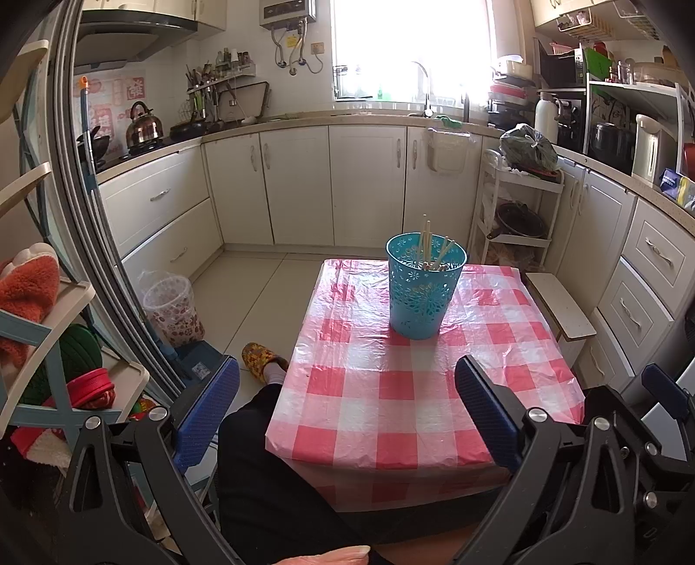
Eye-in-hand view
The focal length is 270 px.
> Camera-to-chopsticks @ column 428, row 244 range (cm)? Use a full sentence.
The chopsticks @ column 428, row 244 lie at roughly 46.7 cm from the camera.
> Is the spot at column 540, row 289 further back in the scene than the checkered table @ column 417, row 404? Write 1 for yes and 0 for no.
1
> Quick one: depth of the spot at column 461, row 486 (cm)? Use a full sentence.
The image puts the spot at column 461, row 486 at a depth of 30.1 cm.
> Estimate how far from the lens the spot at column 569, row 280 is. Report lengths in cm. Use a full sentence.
From the viewpoint of this photo, the spot at column 569, row 280 is 85.9 cm away.
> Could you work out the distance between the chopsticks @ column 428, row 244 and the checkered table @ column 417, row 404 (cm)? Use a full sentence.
A straight line from the chopsticks @ column 428, row 244 to the checkered table @ column 417, row 404 would be 27.8 cm long.
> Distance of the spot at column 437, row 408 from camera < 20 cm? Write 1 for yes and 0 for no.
0
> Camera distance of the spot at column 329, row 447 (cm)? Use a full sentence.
The image puts the spot at column 329, row 447 at a depth of 30.4 cm.
